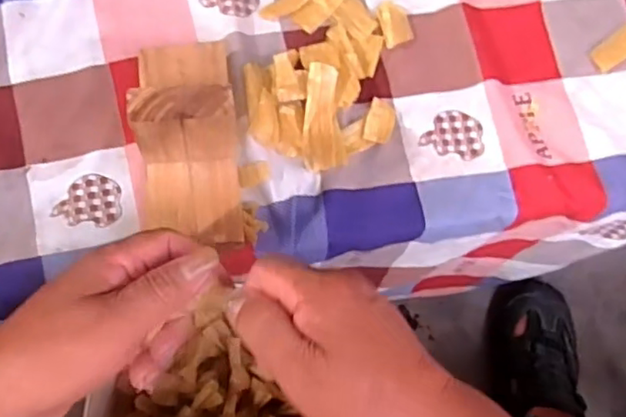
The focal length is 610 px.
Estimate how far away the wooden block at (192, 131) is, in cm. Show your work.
Opposite edges: (183, 44), (205, 242)
Physical size ≈ 14.1 cm
Size in the image = √((205 - 183)² + (242 - 44)²) = 199 px
Distance = focal length · physical size / size in the image = 610 · 14.1 / 199 = 43.2 cm
